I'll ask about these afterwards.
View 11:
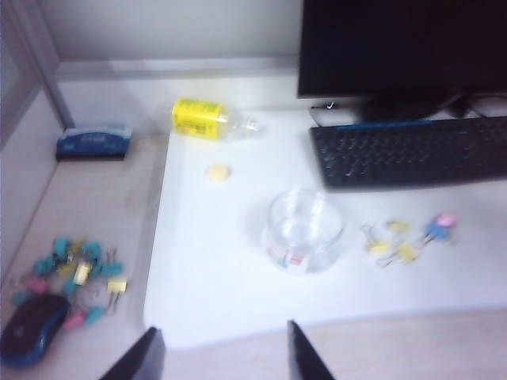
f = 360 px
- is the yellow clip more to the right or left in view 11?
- Right
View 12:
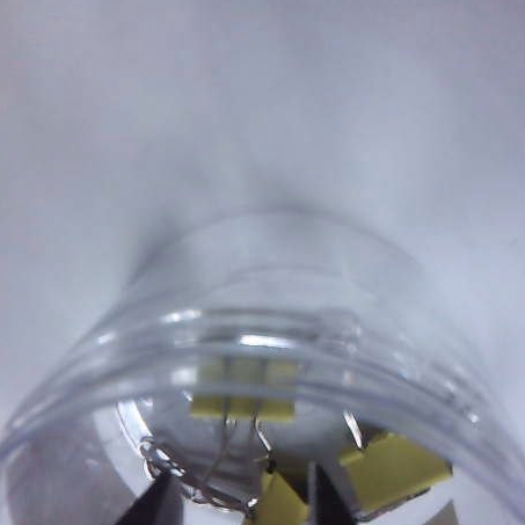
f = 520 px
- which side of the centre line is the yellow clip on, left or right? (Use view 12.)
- Right
